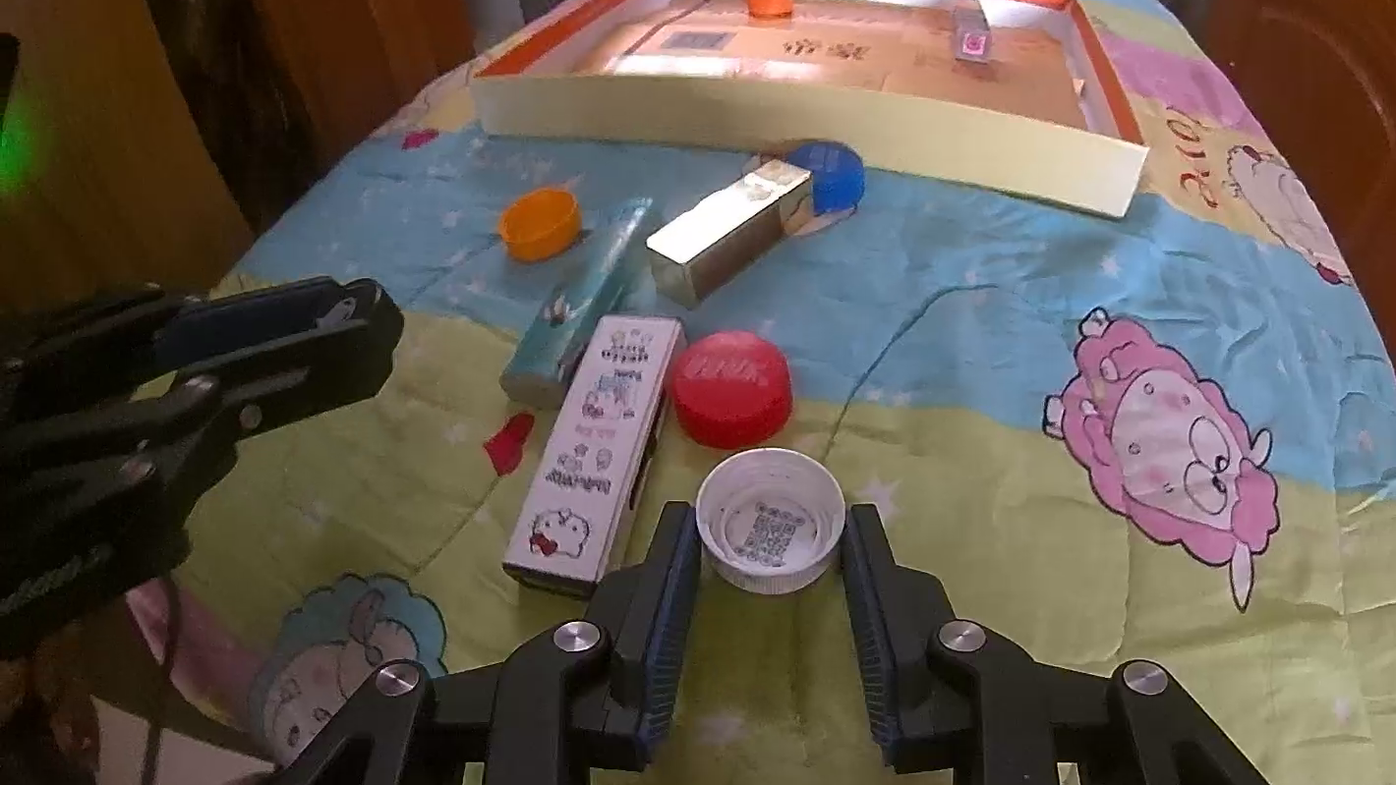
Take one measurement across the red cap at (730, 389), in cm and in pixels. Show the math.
Real size ≈ 2.9 cm
Endpoints: (674, 403), (789, 376)
Apparent size = √((789 − 674)² + (403 − 376)²) = 118 px
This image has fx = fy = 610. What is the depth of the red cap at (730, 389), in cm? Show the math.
Depth = focal length × real size ÷ apparent size = 610 × 2.9 ÷ 118 = 15.0 cm
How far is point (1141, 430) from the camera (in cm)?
14.5
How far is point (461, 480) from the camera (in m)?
0.145
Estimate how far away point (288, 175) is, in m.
0.251
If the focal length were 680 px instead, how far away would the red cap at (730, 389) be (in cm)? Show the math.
Depth = focal length × real size ÷ apparent size = 680 × 2.9 ÷ 118 = 16.7 cm
